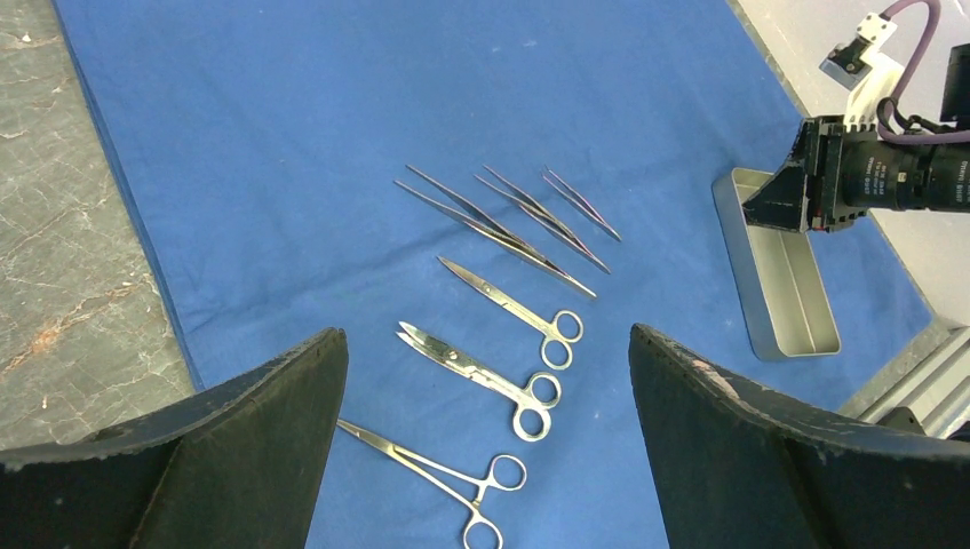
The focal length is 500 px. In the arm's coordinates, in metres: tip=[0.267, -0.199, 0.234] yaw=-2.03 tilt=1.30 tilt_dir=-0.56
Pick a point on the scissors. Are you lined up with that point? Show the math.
Scissors: at (398, 452)
Where the gripper would land, going straight down: (384, 420)
Offset right in the image: about 0.011 m
Offset up in the image: about -0.020 m
Image right, in the arm's axes = (cos(yaw), sin(yaw)) = (cos(-2.03), sin(-2.03)) = (-0.443, -0.896)
Image up, in the arm's axes = (-sin(yaw), cos(yaw)) = (0.896, -0.443)
Move = offset right * image right + offset up * image up = 0.011 * (-0.443, -0.896) + (-0.020) * (0.896, -0.443) = (-0.023, -0.001) m
Goal = tip + move = (0.267, -0.199) + (-0.023, -0.001) = (0.244, -0.200) m
Length of the move = sqrt((-0.023)^2 + (-0.001)^2) = 0.023 m
Lined up (within 0.02 m)? 0.023 >= 0.02, so no
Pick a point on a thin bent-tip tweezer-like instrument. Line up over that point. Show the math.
Thin bent-tip tweezer-like instrument: at (523, 200)
Where the gripper would land, going straight down: (384, 420)
Offset right in the image: about 0.107 m
Offset up in the image: about 0.190 m
Image right, in the arm's axes = (cos(yaw), sin(yaw)) = (cos(-2.03), sin(-2.03)) = (-0.443, -0.896)
Image up, in the arm's axes = (-sin(yaw), cos(yaw)) = (0.896, -0.443)
Move = offset right * image right + offset up * image up = 0.107 * (-0.443, -0.896) + 0.190 * (0.896, -0.443) = (0.123, -0.180) m
Goal = tip + move = (0.267, -0.199) + (0.123, -0.180) = (0.390, -0.379) m
Length of the move = sqrt(0.123^2 + (-0.180)^2) = 0.218 m
Lined up already (within 0.02 m)? 0.218 >= 0.02, so no
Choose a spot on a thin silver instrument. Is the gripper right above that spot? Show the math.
Thin silver instrument: at (547, 328)
Where the gripper would land, going straight down: (384, 420)
Offset right in the image: about 0.126 m
Offset up in the image: about 0.076 m
Image right, in the arm's axes = (cos(yaw), sin(yaw)) = (cos(-2.03), sin(-2.03)) = (-0.443, -0.896)
Image up, in the arm's axes = (-sin(yaw), cos(yaw)) = (0.896, -0.443)
Move = offset right * image right + offset up * image up = 0.126 * (-0.443, -0.896) + 0.076 * (0.896, -0.443) = (0.012, -0.147) m
Goal = tip + move = (0.267, -0.199) + (0.012, -0.147) = (0.279, -0.346) m
Length of the move = sqrt(0.012^2 + (-0.147)^2) = 0.147 m
Lined up (within 0.02 m)? 0.147 >= 0.02, so no
